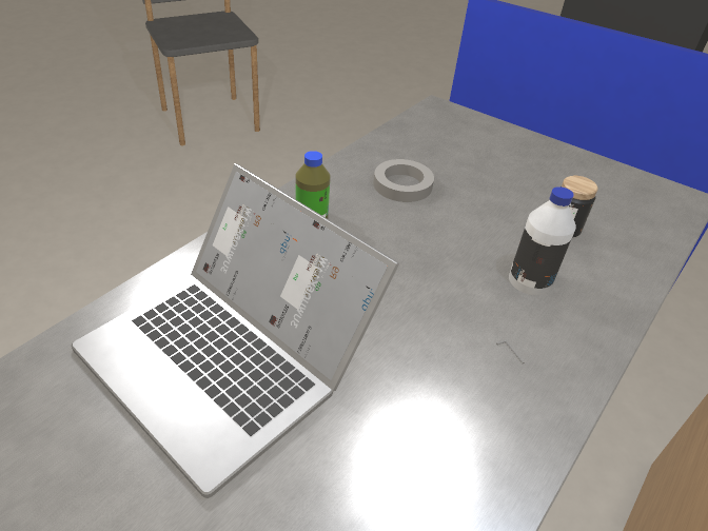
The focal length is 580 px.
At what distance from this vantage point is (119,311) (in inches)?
33.32

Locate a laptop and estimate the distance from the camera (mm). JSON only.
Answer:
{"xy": [242, 333], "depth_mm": 816}

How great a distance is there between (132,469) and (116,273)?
5.030ft

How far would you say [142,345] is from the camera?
30.99 inches

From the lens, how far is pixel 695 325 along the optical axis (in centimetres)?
207.9

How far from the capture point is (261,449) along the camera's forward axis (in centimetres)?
68.5

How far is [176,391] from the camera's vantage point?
735 mm

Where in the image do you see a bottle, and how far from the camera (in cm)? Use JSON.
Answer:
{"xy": [544, 244], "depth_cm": 87.5}

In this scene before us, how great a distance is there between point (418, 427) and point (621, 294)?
435 millimetres

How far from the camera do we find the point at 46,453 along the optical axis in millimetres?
669

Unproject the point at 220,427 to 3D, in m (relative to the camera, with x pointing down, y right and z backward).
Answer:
(0.198, -0.163, -0.702)

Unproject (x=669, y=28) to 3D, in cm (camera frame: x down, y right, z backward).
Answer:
(-85.1, 113.2, -216.8)

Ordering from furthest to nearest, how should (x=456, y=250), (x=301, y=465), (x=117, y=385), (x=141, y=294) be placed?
1. (x=456, y=250)
2. (x=141, y=294)
3. (x=117, y=385)
4. (x=301, y=465)

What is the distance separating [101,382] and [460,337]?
1.649ft

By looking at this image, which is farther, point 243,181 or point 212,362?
point 243,181

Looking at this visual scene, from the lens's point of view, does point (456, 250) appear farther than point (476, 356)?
Yes

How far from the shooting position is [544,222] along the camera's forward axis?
86.4cm

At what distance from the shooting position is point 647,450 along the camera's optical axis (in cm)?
168.5

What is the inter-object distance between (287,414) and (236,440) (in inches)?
2.77
